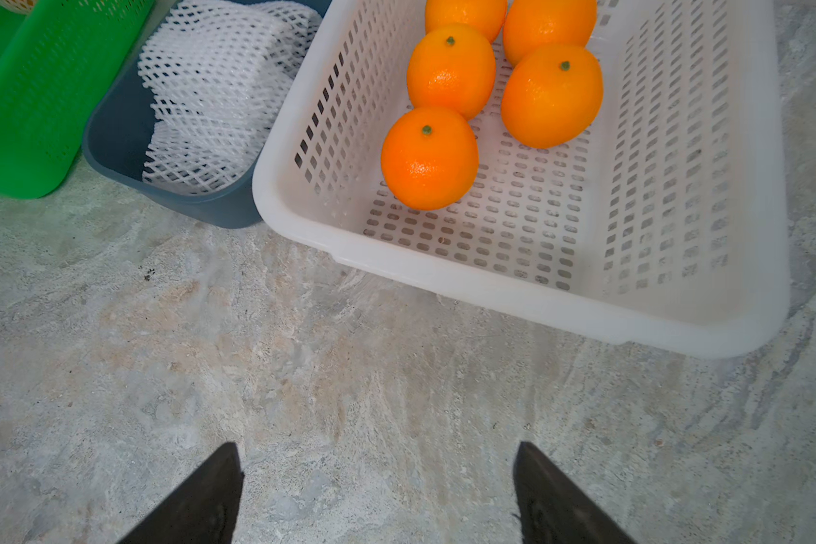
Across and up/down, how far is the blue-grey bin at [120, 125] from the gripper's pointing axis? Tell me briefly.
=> Shift 22.7 cm to the left and 6.6 cm up.
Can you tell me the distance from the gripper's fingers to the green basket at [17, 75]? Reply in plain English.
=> Straight-line range from the fingertips to the green basket at [17, 75]: 40.4 cm.
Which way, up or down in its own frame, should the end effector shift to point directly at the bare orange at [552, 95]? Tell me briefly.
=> Shift up.
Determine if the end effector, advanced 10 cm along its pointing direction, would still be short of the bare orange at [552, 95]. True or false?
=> True.
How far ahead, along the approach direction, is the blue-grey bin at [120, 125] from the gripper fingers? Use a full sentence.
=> The approach depth from the fingertips to the blue-grey bin at [120, 125] is about 25.1 cm.
